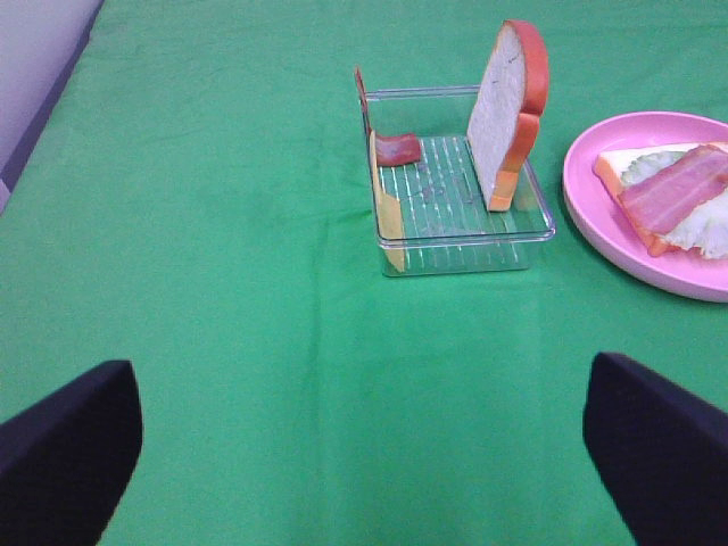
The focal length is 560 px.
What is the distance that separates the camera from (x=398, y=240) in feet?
1.330

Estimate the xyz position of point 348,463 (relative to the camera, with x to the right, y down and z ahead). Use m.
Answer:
(-0.008, 0.135, 0.352)

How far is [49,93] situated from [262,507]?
51.2 centimetres

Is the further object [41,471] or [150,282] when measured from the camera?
[150,282]

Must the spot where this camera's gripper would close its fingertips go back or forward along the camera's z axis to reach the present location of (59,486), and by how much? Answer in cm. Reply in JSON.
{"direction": "back", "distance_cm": 3.0}

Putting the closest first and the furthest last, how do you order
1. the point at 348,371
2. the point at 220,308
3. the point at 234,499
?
1. the point at 234,499
2. the point at 348,371
3. the point at 220,308

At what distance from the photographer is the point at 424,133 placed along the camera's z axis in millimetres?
558

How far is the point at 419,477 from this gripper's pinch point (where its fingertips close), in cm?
25.3

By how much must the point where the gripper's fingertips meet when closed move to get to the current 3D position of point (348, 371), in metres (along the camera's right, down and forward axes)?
(-0.009, 0.055, 0.272)

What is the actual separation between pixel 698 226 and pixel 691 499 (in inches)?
16.49

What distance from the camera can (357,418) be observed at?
0.371 m

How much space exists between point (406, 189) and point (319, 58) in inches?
9.27

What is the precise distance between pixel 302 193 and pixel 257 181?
0.147ft

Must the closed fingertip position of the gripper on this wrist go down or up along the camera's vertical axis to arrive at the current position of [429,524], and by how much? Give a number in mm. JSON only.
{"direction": "down", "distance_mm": 130}

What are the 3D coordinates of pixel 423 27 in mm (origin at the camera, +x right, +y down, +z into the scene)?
(76, -271, 695)

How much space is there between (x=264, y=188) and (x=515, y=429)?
0.963 ft

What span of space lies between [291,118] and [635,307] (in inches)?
14.27

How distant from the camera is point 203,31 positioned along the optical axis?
686 millimetres

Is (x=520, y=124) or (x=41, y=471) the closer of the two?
(x=41, y=471)

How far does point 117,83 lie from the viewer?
61.5cm

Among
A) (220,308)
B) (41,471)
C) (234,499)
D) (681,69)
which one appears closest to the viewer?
(41,471)

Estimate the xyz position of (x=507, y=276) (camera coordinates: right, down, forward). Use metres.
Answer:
(0.116, 0.023, 0.447)

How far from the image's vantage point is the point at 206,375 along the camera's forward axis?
390mm

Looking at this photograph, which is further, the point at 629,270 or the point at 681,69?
the point at 681,69

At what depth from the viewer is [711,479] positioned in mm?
83

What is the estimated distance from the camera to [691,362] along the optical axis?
1.309ft

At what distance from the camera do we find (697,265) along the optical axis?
44.3 centimetres
